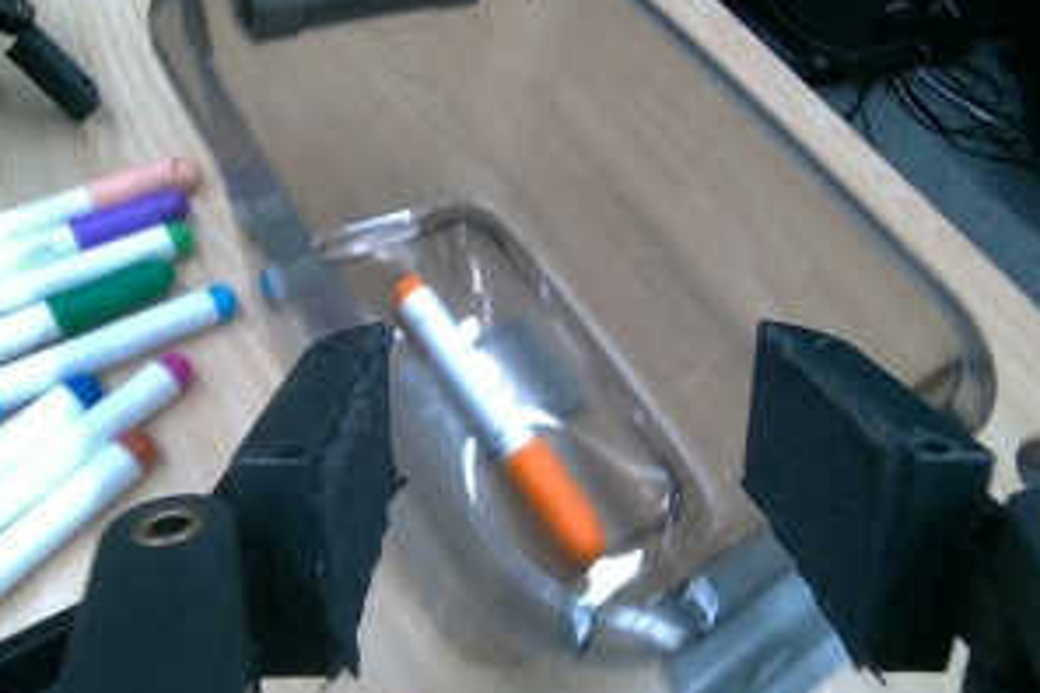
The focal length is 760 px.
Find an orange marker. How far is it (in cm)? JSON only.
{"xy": [555, 498], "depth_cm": 27.5}
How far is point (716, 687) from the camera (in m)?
0.162
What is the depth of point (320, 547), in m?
0.067
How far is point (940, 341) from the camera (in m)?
0.214
